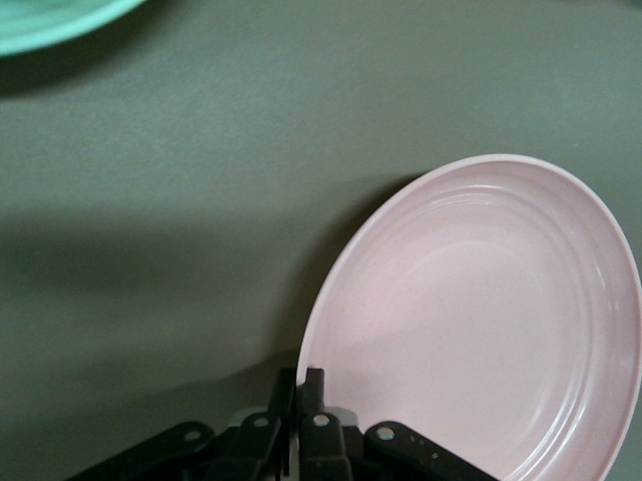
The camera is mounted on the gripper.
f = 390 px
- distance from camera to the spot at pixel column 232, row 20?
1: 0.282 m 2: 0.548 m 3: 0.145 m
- 3
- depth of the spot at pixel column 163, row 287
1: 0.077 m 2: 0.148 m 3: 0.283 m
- 2
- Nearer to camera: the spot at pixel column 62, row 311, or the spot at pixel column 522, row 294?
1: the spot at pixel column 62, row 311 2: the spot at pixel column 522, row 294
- 1
